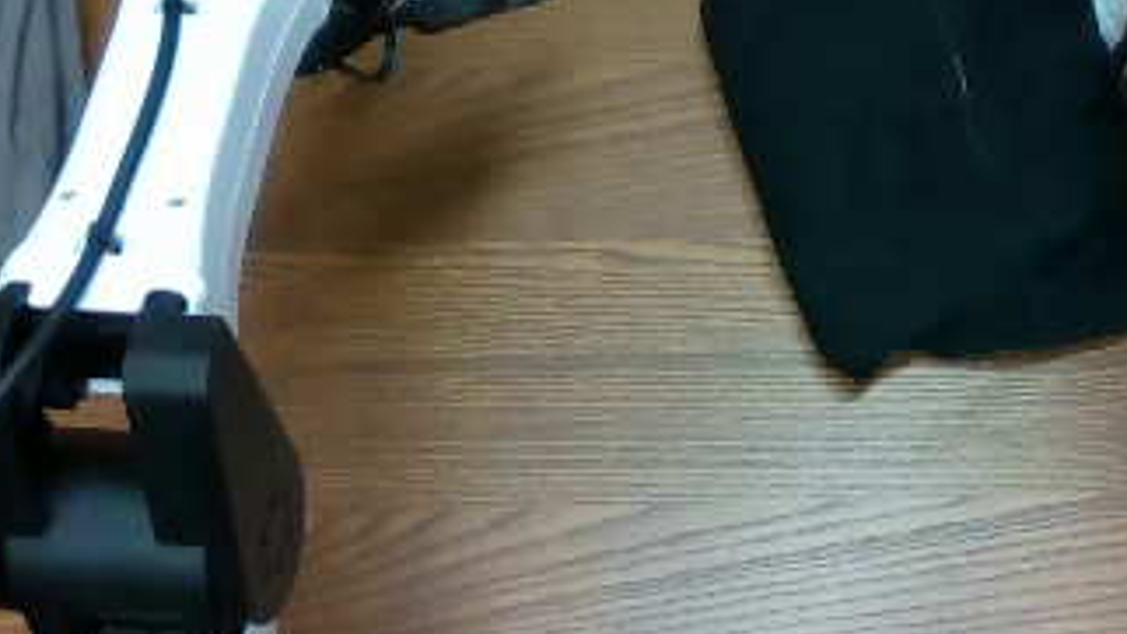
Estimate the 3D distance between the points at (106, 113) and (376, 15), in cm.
25.6
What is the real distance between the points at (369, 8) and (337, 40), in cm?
3.4
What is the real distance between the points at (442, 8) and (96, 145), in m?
0.273
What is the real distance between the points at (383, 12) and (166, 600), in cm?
33.4
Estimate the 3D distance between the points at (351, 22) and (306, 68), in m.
0.047
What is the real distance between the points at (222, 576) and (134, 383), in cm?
7.4
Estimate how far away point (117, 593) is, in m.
0.510
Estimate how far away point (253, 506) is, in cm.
50.8
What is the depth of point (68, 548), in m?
0.505
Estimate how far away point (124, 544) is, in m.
0.504
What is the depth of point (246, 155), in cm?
53.9
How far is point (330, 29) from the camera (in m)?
0.769
